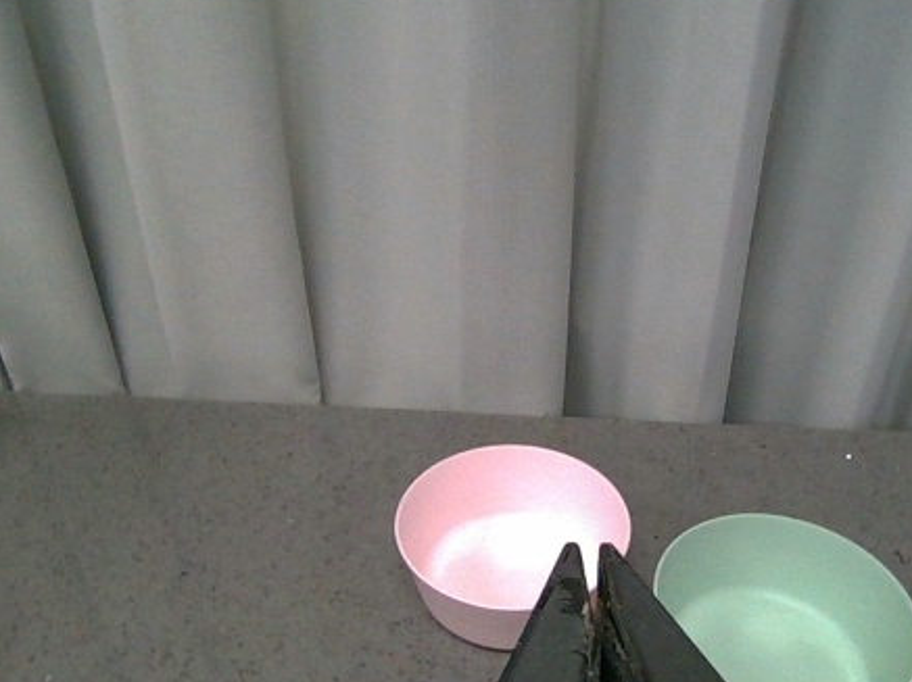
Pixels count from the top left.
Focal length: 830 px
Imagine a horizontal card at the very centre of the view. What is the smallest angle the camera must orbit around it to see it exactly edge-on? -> 30°.
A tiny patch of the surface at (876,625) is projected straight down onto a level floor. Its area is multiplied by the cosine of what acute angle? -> 68°.
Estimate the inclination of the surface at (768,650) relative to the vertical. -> 86°.
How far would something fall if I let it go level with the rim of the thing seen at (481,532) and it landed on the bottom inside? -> 0.045 metres.
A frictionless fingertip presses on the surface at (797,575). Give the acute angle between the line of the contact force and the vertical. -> 71°.
